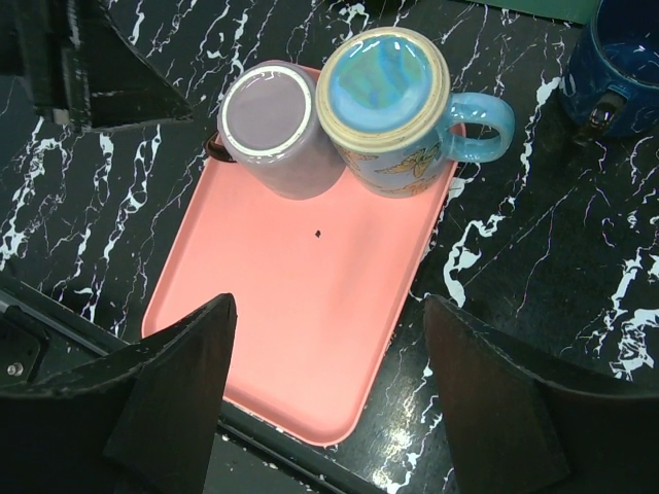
The handle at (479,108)'s position minus the fingertip position, in camera axes x right, y down, z forward, units of millimetres: what is it? (90, -106, 95)
Tell me the x, y, z offset in millimetres from the gripper's fingertips to the blue mug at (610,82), along camera axes x right, y down, z forward. (177, -126, 103)
